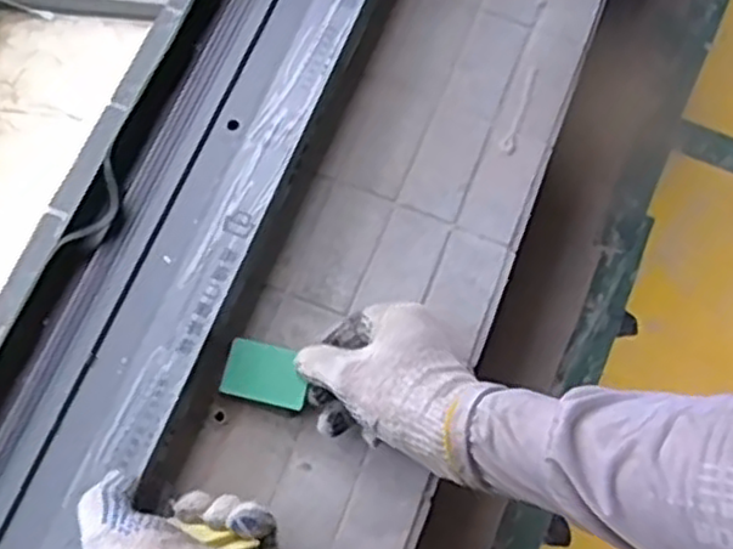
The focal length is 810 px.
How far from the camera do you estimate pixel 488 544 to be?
0.678 m

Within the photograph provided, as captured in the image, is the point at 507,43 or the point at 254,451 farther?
the point at 507,43

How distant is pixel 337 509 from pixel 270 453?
62 mm

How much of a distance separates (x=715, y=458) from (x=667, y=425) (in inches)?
1.27

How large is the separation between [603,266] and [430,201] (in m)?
0.220

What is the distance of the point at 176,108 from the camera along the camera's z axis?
0.604 meters

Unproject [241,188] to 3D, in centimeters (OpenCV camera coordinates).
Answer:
(-8.9, -6.1, 59.0)

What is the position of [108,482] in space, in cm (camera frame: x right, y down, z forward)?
(-15.1, 12.3, 49.0)

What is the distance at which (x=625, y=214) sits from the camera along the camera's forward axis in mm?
777

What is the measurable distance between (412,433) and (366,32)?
1.173ft

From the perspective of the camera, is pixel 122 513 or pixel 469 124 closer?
pixel 122 513

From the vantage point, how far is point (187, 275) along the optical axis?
1.869 ft

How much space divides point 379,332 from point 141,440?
16.8cm

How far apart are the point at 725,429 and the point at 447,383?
16.5 centimetres

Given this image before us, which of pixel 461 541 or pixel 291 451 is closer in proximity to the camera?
pixel 291 451

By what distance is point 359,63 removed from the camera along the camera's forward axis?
26.00 inches

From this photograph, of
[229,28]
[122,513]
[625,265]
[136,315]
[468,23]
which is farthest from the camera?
[625,265]

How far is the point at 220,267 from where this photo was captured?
0.572 m

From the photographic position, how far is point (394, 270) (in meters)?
0.616

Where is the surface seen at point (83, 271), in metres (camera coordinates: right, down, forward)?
(-0.193, -0.002, 0.571)

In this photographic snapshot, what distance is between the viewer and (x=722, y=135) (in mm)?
804

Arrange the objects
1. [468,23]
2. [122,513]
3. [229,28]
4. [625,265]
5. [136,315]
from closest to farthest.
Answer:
[122,513] < [136,315] < [229,28] < [468,23] < [625,265]

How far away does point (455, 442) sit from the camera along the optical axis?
0.463m
